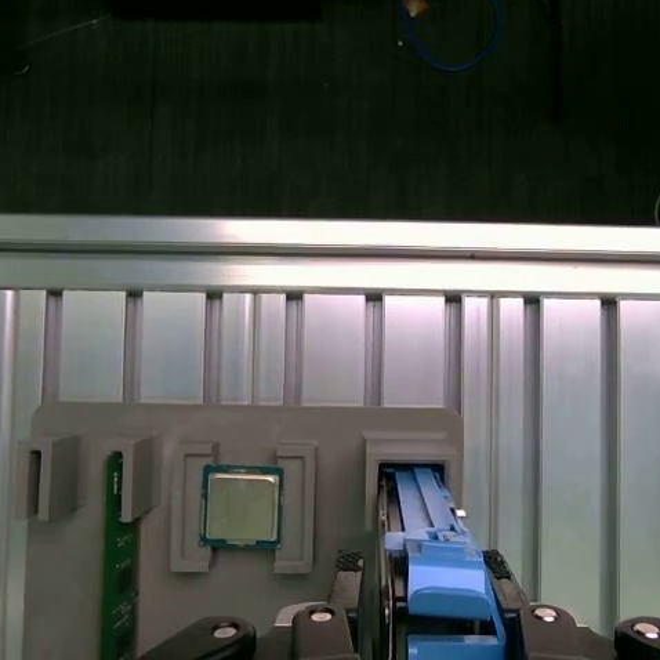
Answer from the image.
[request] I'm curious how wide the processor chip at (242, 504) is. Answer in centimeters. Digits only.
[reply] 3.6
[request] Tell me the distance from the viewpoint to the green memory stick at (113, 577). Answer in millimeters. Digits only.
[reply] 239
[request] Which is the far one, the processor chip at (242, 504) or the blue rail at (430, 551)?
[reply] processor chip
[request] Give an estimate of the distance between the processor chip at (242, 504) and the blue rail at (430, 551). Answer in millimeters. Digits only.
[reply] 136
